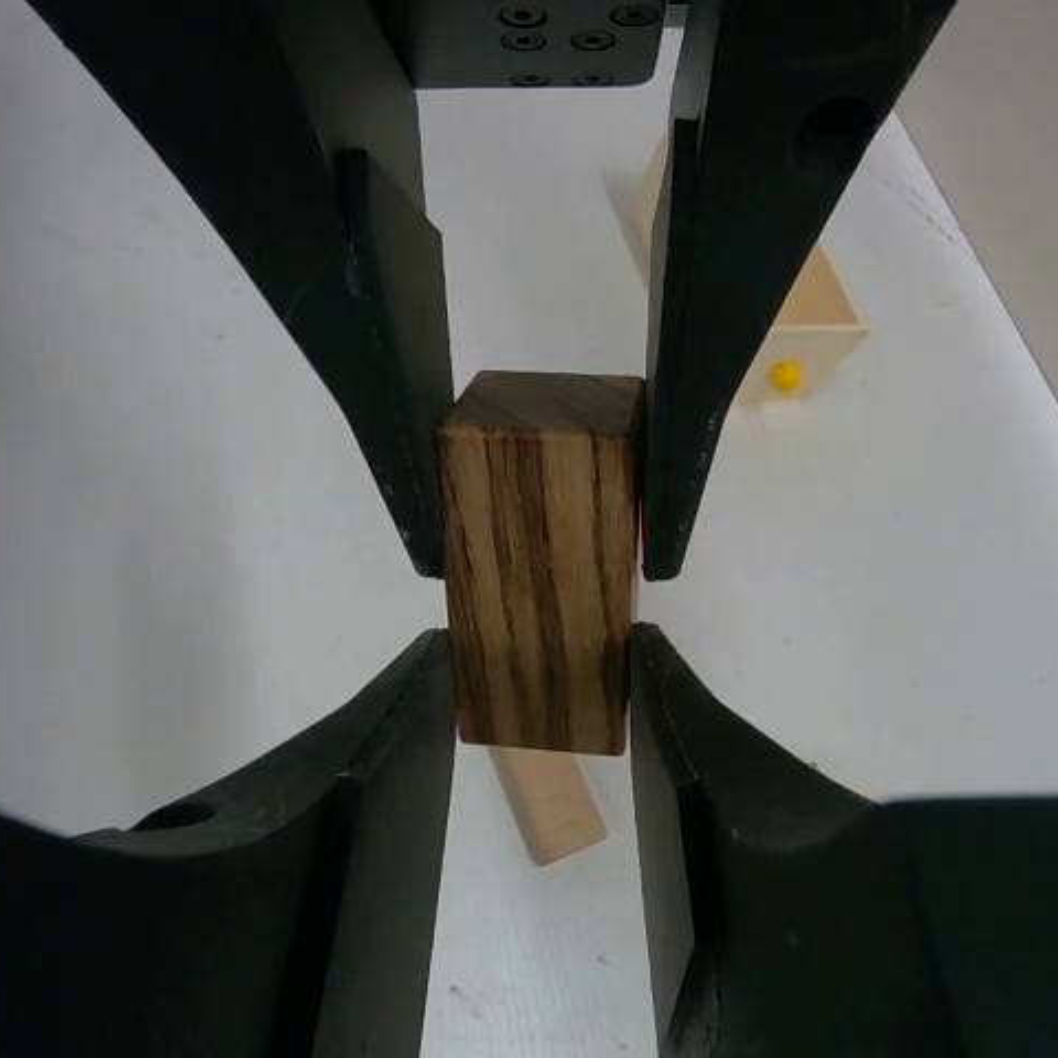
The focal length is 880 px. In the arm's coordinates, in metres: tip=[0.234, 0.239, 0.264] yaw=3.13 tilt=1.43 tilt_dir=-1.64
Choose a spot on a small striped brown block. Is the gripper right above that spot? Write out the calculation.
Small striped brown block: at (538, 450)
Where the gripper would land: (544, 648)
Gap right in the image: about -0.011 m
Gap up in the image: about 0.017 m
Image right, in the arm's axes = (cos(yaw), sin(yaw)) = (cos(3.13), sin(3.13)) = (-1.000, 0.012)
Image up, in the arm's axes = (-sin(yaw), cos(yaw)) = (-0.012, -1.000)
Move = gap right * image right + gap up * image up = -0.011 * (-1.000, 0.012) + 0.017 * (-0.012, -1.000) = (0.011, -0.017) m
New position = tip + move = (0.234, 0.239) + (0.011, -0.017) = (0.245, 0.222) m
Distance to move = sqrt(0.011^2 + (-0.017)^2) = 0.02025 m
Lined up (within 0.02 m)? 0.02025 >= 0.02, so no
